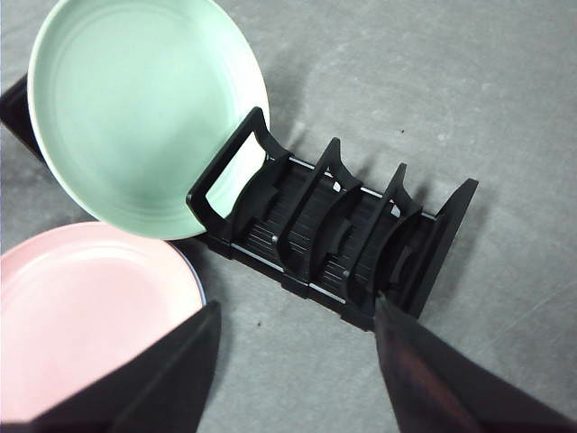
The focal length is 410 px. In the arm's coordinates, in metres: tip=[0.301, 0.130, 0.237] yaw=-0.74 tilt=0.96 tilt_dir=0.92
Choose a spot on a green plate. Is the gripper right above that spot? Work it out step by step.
Green plate: pixel (142, 85)
Spot straight below the gripper: (329, 414)
Error right in the picture ~ -0.132 m
Error up in the picture ~ 0.218 m
Picture right, in the arm's axes = (cos(yaw), sin(yaw)) = (cos(-0.74), sin(-0.74)) = (0.738, -0.674)
Picture up, in the arm's axes = (-sin(yaw), cos(yaw)) = (0.674, 0.738)
Move = error right * picture right + error up * picture up = -0.132 * (0.738, -0.674) + 0.218 * (0.674, 0.738) = (0.050, 0.250) m
Goal = tip + move = (0.301, 0.130) + (0.050, 0.250) = (0.351, 0.380) m
Length of the move = sqrt(0.050**2 + 0.250**2) = 0.255 m
Lined up (within 0.02 m)? 0.255 >= 0.02, so no
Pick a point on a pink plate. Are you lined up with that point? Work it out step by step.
Pink plate: pixel (93, 292)
Spot straight below the gripper: (329, 414)
Error right in the picture ~ -0.197 m
Error up in the picture ~ 0.093 m
Picture right, in the arm's axes = (cos(yaw), sin(yaw)) = (cos(-0.74), sin(-0.74)) = (0.738, -0.674)
Picture up, in the arm's axes = (-sin(yaw), cos(yaw)) = (0.674, 0.738)
Move = error right * picture right + error up * picture up = -0.197 * (0.738, -0.674) + 0.093 * (0.674, 0.738) = (-0.083, 0.201) m
Goal = tip + move = (0.301, 0.130) + (-0.083, 0.201) = (0.218, 0.331) m
Length of the move = sqrt((-0.083)**2 + 0.201**2) = 0.217 m
Lined up (within 0.02 m)? 0.217 >= 0.02, so no
